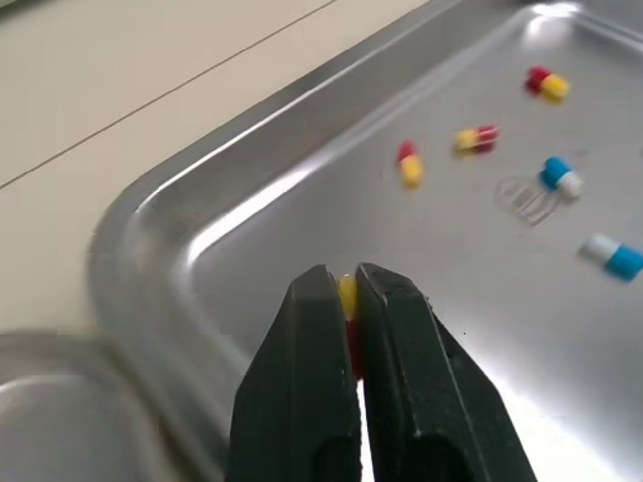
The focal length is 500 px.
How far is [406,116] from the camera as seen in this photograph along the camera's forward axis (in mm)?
234

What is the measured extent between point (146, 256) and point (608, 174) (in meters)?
0.186

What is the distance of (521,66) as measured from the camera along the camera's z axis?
254 millimetres

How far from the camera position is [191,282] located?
178 mm

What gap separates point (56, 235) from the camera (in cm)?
19.2

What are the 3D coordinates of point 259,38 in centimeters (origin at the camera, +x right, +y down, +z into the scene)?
(-3.3, -10.9, 26.7)

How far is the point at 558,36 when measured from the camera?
268 mm

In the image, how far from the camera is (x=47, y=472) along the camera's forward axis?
14.0cm

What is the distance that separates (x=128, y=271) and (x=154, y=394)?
44 millimetres

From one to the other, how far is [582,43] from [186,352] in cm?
25.1

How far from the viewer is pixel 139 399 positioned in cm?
13.7

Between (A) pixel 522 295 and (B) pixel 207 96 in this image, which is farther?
(B) pixel 207 96

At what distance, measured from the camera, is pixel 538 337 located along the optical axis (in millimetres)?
169

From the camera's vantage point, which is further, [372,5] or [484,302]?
[372,5]

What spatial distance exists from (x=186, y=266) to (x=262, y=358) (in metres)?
0.113

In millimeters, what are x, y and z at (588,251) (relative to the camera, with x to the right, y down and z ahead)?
(100, 4, 189)

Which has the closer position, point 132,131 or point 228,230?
point 228,230
